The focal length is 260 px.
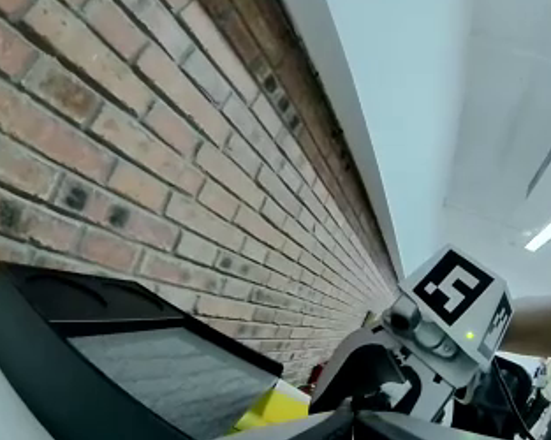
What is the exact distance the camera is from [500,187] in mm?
2595

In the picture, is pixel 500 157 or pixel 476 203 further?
pixel 476 203

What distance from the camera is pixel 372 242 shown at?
1.568 metres

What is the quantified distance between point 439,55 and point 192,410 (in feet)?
5.185

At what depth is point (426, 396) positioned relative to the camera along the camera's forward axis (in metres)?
0.152

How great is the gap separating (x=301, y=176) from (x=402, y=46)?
54.2 cm

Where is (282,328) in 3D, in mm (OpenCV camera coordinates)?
(14, 409, 968)

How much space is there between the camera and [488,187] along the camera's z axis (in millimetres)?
2733

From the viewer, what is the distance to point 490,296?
0.147 metres

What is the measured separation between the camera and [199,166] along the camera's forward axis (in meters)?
0.556

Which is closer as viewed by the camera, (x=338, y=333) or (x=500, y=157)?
(x=338, y=333)

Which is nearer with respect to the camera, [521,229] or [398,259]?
[398,259]

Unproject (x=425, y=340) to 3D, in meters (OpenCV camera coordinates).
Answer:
(0.120, 0.096, 0.177)

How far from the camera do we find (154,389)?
0.563 ft

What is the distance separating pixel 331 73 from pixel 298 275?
0.659 metres

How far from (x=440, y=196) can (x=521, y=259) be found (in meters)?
2.536

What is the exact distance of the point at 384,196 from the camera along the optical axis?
1.074 meters

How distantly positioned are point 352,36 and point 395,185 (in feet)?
2.383

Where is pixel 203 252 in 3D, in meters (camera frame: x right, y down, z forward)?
(-0.163, 0.069, 0.611)

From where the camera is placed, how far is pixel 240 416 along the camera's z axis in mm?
180

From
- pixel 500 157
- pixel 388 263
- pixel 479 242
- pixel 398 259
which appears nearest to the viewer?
pixel 398 259

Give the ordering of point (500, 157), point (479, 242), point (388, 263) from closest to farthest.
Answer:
point (388, 263) < point (500, 157) < point (479, 242)

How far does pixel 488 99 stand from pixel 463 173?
1184 mm
